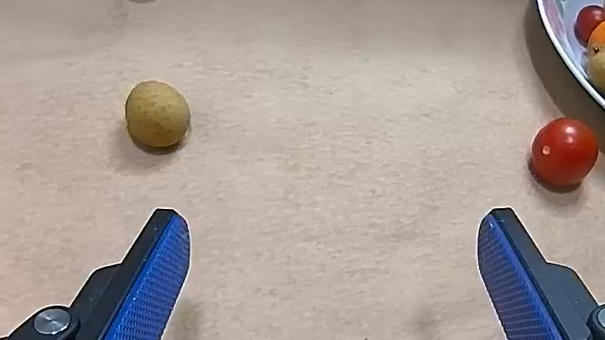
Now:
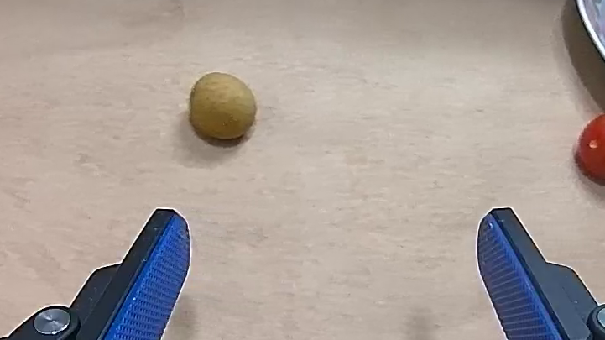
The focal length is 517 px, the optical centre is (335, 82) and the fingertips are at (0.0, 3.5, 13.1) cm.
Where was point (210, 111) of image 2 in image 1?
[142, 120]
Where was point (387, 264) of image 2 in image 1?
[315, 275]
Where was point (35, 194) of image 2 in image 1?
out of view
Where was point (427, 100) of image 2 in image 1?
[371, 105]
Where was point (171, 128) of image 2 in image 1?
[108, 136]
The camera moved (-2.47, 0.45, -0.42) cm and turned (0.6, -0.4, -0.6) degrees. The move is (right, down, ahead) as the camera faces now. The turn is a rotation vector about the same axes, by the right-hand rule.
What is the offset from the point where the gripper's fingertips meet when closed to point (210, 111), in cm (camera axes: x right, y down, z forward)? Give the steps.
In image 1: (142, 120)
Lens distortion: too large to triangulate
Estimated depth ≈ 19.1 cm
Right of the camera = (x − centre x) × depth / focal length = (210 − 335) × 19.1 / 517 = -4.6 cm
Down from the camera = (y − centre y) × depth / focal length = (111 − 82) × 19.1 / 517 = 1.1 cm
From the fingertips = (right, down, depth) − fingertips = (-4.6, 1.1, 19.1) − (0.0, 3.5, 13.1) = (-4.6, -2.4, 6.0) cm
Between the fingers? no
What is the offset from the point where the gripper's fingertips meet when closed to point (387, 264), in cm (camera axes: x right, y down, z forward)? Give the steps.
In image 1: (315, 275)
Lens distortion: small
Corrected for the turn = (315, 275) rotated by (-0.6, 0.4, 0.6) degrees = (316, 281)
Parallax in x = 316 − 387 = -71 px
Pixels from centre = 316 − 335 = -19 px
Depth = (focal length × move right − pixels from centre × move ahead) / parallax = (517 × (-2.47) − (-19) × (-0.42)) / (-71) = (-1276.99 − 7.98) / (-71) = -1284.97 / (-71) = 18.1 cm
Right of the camera ≈ 1.9 cm
Down from the camera ≈ 6.7 cm
From the fingertips = (right, down, depth) − fingertips = (1.9, 6.7, 18.1) − (0.0, 3.5, 13.1) = (1.9, 3.2, 5.0) cm
Between the fingers? no
